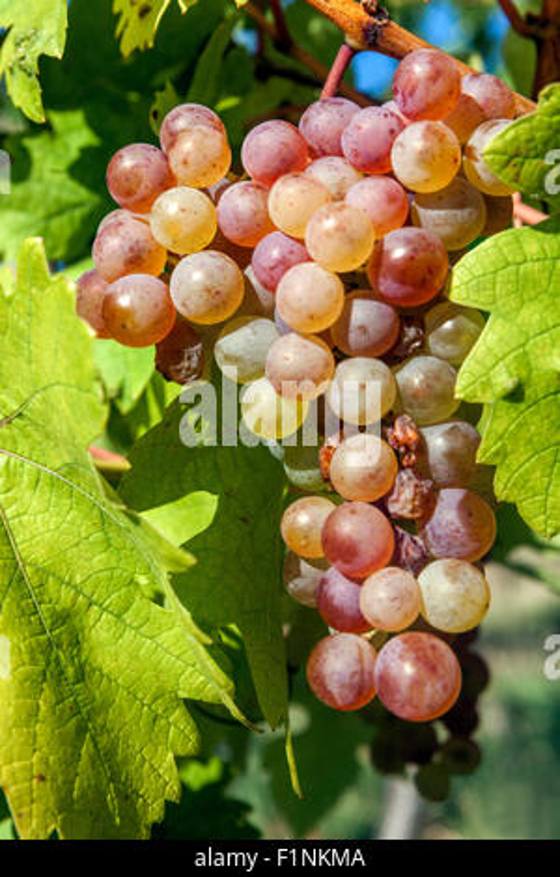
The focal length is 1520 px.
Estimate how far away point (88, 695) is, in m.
0.300
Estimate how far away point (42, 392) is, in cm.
29.3
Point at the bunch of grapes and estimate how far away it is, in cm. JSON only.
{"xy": [335, 348], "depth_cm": 30.9}
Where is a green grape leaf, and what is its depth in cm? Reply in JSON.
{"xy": [223, 542], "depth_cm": 33.9}
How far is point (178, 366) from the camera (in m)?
0.316
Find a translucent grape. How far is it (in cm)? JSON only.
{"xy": [417, 676], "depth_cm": 29.4}
